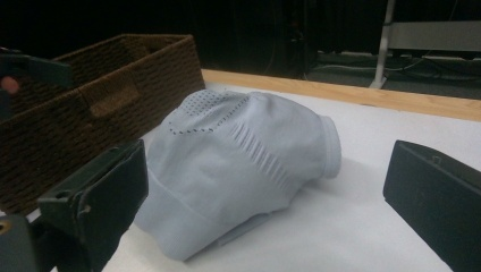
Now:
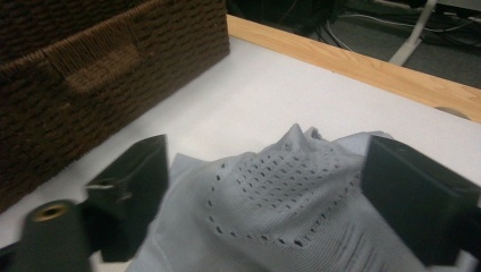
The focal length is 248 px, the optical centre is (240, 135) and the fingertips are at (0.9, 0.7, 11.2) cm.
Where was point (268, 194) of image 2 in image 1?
[194, 109]
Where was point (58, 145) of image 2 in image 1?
[82, 155]
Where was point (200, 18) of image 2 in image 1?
[179, 67]
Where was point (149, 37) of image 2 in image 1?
[144, 80]
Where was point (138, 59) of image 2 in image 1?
[138, 95]
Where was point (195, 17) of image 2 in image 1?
[176, 66]
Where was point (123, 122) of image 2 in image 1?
[127, 141]
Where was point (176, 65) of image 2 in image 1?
[165, 99]
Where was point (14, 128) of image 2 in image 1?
[56, 140]
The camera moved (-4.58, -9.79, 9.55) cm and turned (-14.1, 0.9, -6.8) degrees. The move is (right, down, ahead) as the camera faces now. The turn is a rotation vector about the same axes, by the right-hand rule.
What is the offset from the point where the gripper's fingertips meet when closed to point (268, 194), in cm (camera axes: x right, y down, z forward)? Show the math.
Match in image 1: (194, 109)
Lens distortion: small
With the camera's turn undone = (194, 109) rotated by (14.1, -0.9, 6.8) degrees = (194, 38)
Disparity in y = 38 - 194 = -156 px
Pixels from centre = 38 - 135 = -97 px
Depth = (focal length × move down - pixels from centre × move ahead) / disparity = (248 × (-9.79) - (-97) × 9.55) / (-156) = (-2427.92 - (-926.35)) / (-156) = -1501.57 / (-156) = 9.6 cm
Right of the camera = (x - centre x) × depth / focal length = (268 - 240) × 9.6 / 248 = 1.1 cm
Down from the camera = (y - centre y) × depth / focal length = (194 - 135) × 9.6 / 248 = 2.3 cm
From the fingertips = (right, down, depth) - fingertips = (1.1, 2.3, 9.6) - (0.9, 0.7, 11.2) = (0.2, 1.6, -1.6) cm
Is that point where the fingertips would close? maybe
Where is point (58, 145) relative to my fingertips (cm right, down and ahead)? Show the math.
Match in image 1: (82, 155)
Lens distortion: small
With the camera's turn undone = (82, 155) rotated by (14.1, -0.9, 6.8) degrees = (76, 74)
Disparity in y = 74 - 145 = -71 px
Pixels from centre = 74 - 135 = -61 px
Depth = (focal length × move down - pixels from centre × move ahead) / disparity = (248 × (-9.79) - (-61) × 9.55) / (-71) = (-2427.92 - (-582.55)) / (-71) = -1845.37 / (-71) = 26.0 cm
Right of the camera ≈ -19.3 cm
Down from the camera ≈ 1.1 cm
From the fingertips = (right, down, depth) - fingertips = (-19.3, 1.1, 26.0) - (0.9, 0.7, 11.2) = (-20.2, 0.4, 14.8) cm
Is that point where the fingertips would close? no
